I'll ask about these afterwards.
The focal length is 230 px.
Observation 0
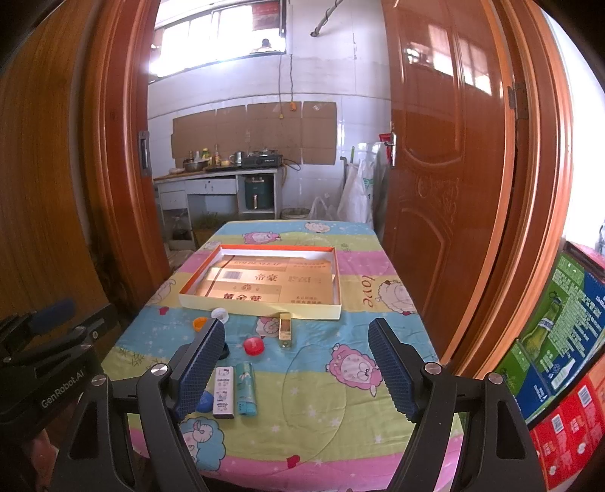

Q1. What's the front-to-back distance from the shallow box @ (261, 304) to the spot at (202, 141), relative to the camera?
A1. Estimated 175 centimetres.

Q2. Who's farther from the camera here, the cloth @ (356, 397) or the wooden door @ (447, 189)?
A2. the wooden door

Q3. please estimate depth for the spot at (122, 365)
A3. I'd say 26 centimetres.

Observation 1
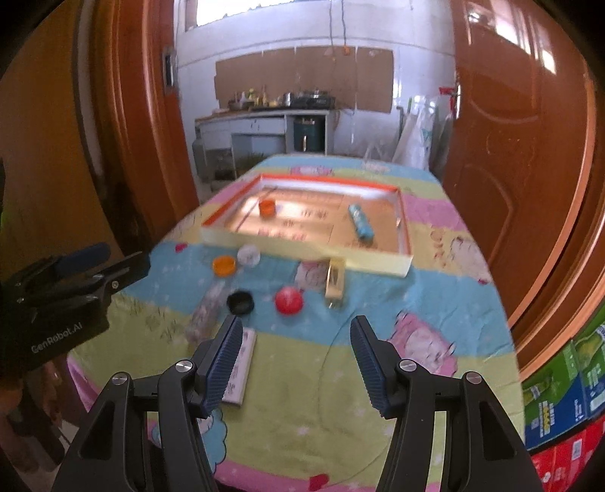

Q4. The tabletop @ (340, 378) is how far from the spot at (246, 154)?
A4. The distance is about 222 centimetres.

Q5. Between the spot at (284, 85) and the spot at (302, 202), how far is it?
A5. They're about 208 centimetres apart.

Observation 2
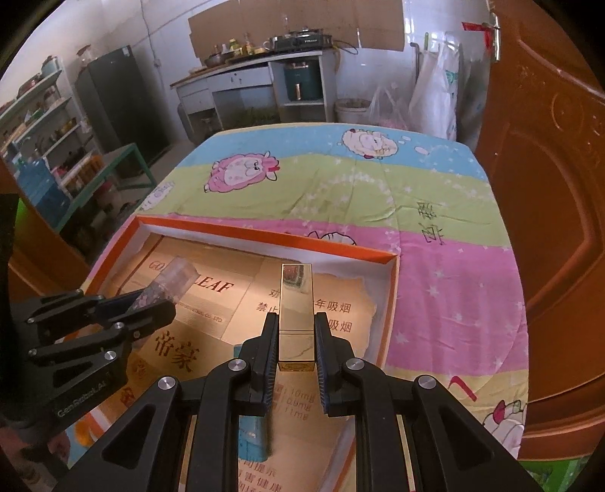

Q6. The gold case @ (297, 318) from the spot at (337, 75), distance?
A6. Approximately 188 centimetres.

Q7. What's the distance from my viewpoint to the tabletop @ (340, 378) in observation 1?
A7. 18 centimetres.

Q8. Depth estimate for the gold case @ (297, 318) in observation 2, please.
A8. Roughly 12 centimetres.

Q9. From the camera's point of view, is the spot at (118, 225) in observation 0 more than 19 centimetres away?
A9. Yes.

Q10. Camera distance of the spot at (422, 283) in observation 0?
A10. About 84 centimetres.

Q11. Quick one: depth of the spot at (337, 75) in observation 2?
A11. Looks like 134 centimetres.

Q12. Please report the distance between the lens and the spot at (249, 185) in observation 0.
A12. It's about 193 centimetres away.

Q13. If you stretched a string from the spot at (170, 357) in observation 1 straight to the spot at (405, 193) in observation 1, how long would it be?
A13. ~54 centimetres

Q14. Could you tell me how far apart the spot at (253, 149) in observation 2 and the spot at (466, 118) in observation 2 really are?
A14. About 129 centimetres.

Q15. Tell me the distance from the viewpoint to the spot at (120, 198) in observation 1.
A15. I'd estimate 29 centimetres.

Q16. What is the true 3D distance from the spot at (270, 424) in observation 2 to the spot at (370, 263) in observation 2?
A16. Just about 13 centimetres.

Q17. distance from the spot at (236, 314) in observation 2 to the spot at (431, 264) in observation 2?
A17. Looks like 17 centimetres.

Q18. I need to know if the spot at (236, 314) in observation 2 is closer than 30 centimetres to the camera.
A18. Yes.

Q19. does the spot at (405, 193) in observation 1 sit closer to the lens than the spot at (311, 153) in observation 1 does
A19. Yes.

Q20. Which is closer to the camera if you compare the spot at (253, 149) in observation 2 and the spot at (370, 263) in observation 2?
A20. The spot at (370, 263) in observation 2 is closer.

